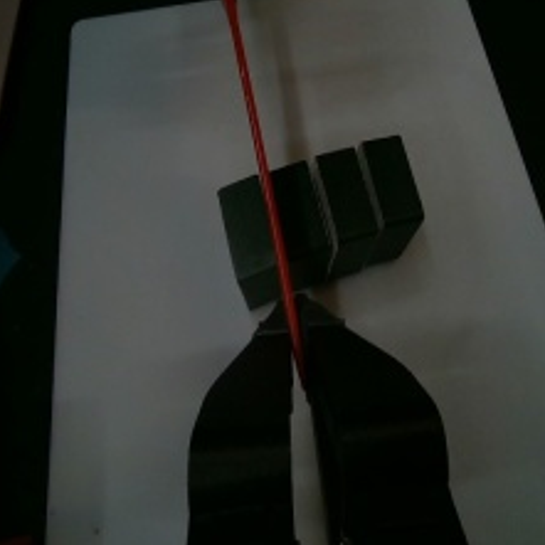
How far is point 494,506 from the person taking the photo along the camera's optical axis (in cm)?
15.8

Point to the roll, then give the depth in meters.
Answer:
[324,215], 0.152 meters

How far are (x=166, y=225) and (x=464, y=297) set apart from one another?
0.151 m

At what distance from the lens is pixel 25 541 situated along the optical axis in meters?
0.159

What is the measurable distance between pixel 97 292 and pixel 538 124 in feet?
0.799

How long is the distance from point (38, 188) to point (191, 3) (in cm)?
11.8

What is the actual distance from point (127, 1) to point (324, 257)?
0.178 metres

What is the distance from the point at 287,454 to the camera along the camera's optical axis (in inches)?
2.87

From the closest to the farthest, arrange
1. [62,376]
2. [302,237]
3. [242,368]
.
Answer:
[242,368] < [302,237] < [62,376]

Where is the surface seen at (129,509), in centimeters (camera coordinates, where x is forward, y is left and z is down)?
(16.4, 6.0, 7.5)

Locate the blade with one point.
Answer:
[257, 141]

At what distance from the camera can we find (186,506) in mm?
163

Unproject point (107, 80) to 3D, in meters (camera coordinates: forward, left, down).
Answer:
(0.218, 0.094, -0.082)

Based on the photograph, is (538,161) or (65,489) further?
(538,161)

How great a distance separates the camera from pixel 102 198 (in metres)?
0.200

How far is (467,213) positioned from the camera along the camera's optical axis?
192mm

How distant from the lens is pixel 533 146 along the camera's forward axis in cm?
19.9

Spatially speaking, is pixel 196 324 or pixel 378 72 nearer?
pixel 196 324

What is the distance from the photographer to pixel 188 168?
7.98 inches
